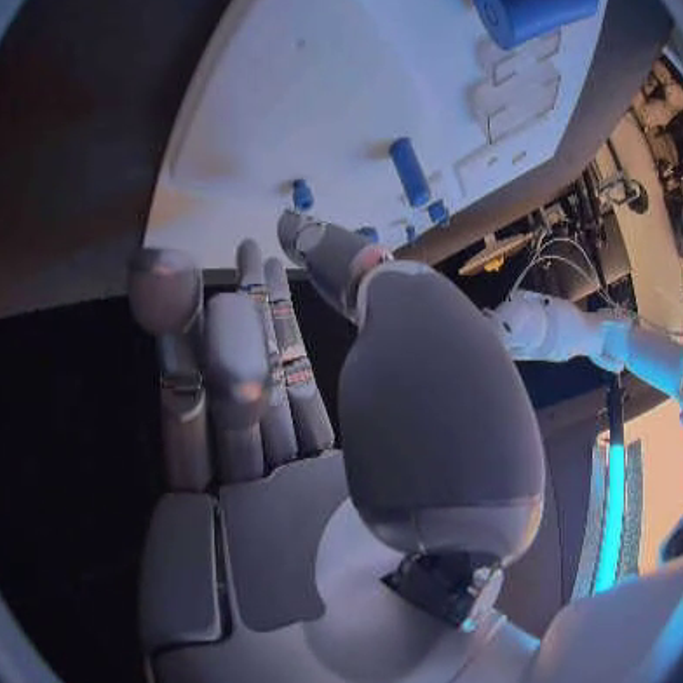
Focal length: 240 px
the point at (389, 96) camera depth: 106 millimetres
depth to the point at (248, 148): 107 millimetres
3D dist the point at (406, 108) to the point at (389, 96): 20 millimetres
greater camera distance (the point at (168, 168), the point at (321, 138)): the point at (321, 138)
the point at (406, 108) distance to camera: 118 millimetres
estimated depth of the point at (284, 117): 98 millimetres
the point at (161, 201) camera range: 106 millimetres
